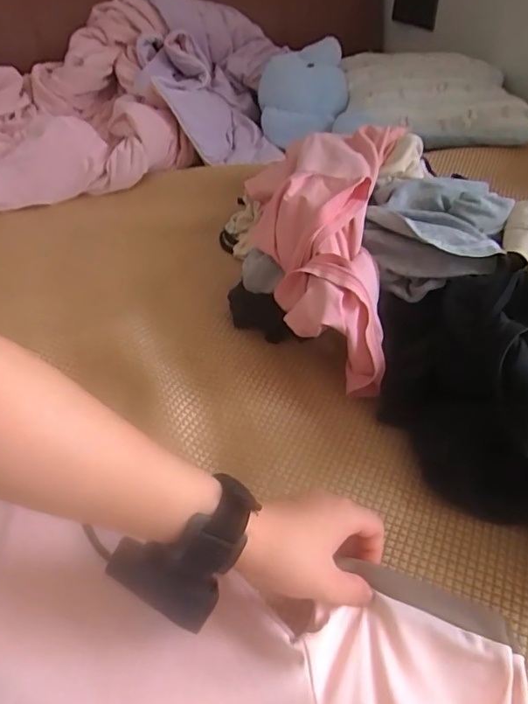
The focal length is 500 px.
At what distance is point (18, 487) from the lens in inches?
9.92

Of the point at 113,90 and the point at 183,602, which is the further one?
the point at 113,90

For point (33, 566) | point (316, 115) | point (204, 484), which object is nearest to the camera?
point (204, 484)

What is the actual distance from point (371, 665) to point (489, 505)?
0.512ft

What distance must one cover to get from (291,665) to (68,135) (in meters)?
0.800

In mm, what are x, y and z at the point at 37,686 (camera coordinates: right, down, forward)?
(-140, 207, 316)

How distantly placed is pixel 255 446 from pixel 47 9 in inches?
48.38

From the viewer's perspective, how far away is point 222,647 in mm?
327

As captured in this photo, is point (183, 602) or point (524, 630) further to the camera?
point (524, 630)

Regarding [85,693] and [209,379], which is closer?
[85,693]

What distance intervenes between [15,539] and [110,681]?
5.55 inches

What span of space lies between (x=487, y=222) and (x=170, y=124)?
1.910 feet

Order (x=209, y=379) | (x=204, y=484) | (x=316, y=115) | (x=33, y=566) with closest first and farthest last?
(x=204, y=484) → (x=33, y=566) → (x=209, y=379) → (x=316, y=115)

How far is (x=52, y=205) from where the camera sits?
827 millimetres

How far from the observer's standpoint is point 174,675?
31.6 centimetres

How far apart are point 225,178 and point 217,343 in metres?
0.363

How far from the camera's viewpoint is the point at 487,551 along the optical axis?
1.245ft

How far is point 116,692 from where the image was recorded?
0.310 m

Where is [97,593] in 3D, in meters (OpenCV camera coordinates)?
(-0.118, 0.171, 0.359)

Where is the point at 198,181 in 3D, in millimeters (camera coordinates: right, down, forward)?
(-108, -283, 835)

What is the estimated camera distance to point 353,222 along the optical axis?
48.8 centimetres

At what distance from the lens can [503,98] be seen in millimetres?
866

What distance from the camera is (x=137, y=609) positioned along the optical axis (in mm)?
347
